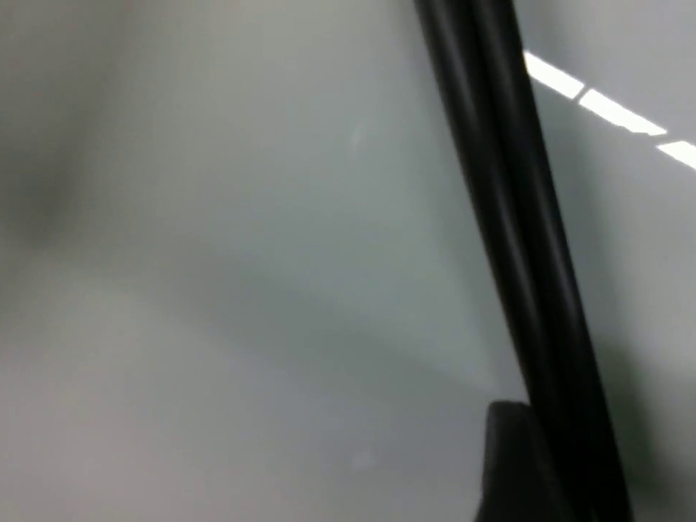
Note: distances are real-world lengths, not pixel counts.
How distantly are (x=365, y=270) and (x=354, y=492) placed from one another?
4.7cm

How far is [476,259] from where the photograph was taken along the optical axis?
0.123 metres

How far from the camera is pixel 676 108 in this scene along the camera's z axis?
0.118 meters

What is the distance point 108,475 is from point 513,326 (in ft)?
0.288

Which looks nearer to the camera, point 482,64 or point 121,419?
point 482,64

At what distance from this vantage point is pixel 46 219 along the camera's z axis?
12.9 centimetres

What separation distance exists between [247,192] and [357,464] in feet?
0.195

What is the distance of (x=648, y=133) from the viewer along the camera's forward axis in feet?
0.391

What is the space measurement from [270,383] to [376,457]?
1.05 inches

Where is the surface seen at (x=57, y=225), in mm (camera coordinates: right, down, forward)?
(-55, -7, 130)

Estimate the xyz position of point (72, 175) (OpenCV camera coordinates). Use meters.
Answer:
(-0.051, -0.016, 0.127)

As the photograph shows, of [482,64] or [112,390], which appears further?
[112,390]

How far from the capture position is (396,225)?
123 millimetres

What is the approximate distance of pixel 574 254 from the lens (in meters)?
0.123

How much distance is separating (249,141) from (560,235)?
0.059m

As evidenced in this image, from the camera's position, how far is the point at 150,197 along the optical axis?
127mm

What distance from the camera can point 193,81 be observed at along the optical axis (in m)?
0.123

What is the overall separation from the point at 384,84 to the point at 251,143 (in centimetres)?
2.7

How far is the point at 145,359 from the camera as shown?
0.438 feet

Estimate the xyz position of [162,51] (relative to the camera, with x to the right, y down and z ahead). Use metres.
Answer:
(-0.033, -0.038, 0.122)
